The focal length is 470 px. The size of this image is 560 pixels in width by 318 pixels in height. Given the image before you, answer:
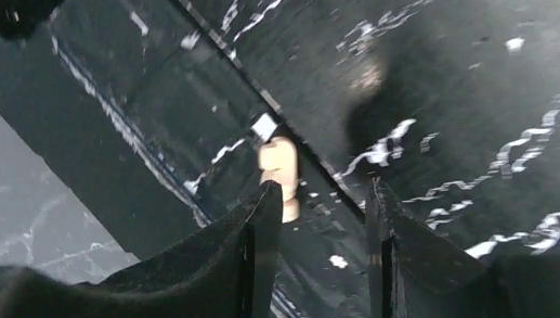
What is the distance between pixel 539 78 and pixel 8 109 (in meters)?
0.270

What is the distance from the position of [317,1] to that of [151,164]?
120 millimetres

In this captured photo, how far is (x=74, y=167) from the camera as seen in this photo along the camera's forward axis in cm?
27.0

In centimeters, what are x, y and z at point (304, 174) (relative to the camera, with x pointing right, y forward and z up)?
(1.3, 22.6, -0.7)

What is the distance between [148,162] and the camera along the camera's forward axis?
0.253 meters

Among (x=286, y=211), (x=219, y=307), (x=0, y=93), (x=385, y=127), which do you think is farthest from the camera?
(x=0, y=93)

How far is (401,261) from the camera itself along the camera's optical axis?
81mm

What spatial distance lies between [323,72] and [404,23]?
4.1cm

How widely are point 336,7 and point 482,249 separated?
4.94 inches

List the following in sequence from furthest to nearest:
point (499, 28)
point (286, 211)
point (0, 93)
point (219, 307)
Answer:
point (0, 93), point (286, 211), point (499, 28), point (219, 307)

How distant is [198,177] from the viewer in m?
0.248

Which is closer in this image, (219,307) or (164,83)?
(219,307)

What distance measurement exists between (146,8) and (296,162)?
10.3cm

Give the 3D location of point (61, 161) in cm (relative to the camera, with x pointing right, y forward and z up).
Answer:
(-11.7, 27.2, -0.1)

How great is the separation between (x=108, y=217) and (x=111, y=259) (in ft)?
0.085

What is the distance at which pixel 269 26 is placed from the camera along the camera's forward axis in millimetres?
210

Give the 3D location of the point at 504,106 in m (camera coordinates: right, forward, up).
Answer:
(0.093, 0.183, 0.021)

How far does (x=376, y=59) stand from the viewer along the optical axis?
197mm

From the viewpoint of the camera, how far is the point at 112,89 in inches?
9.86

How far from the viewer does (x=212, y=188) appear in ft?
0.808

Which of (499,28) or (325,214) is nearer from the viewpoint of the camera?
(499,28)

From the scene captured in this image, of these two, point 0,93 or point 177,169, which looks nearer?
point 177,169

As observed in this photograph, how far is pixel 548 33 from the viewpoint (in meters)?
0.169
